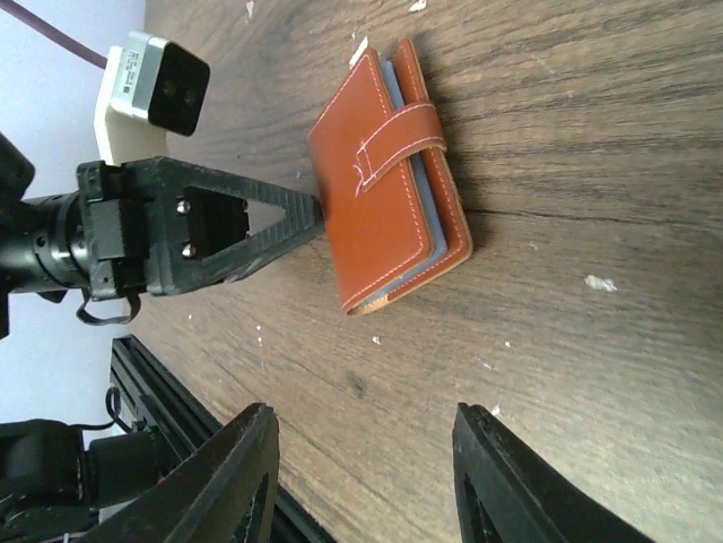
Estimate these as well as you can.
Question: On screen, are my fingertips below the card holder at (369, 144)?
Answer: Yes.

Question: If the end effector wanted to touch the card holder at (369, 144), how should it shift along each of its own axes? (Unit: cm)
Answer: You'd move 0.1 centimetres right, 4.1 centimetres up and 12.1 centimetres forward.

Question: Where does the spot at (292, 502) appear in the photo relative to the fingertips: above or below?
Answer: The spot at (292, 502) appears below the fingertips in the photo.

